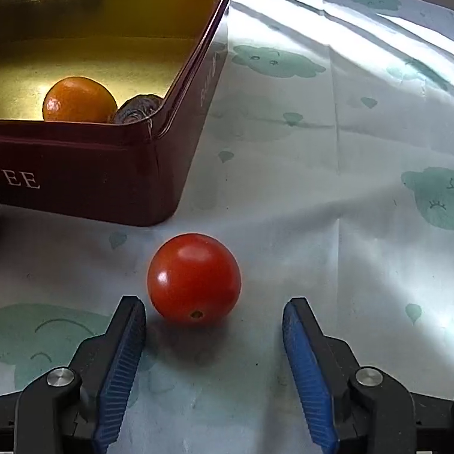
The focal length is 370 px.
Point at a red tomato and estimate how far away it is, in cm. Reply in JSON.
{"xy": [194, 278], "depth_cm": 11.0}
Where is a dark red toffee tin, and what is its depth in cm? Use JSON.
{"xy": [95, 189], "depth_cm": 13.9}
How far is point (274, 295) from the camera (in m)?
0.132
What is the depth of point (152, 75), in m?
0.228
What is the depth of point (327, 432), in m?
0.066
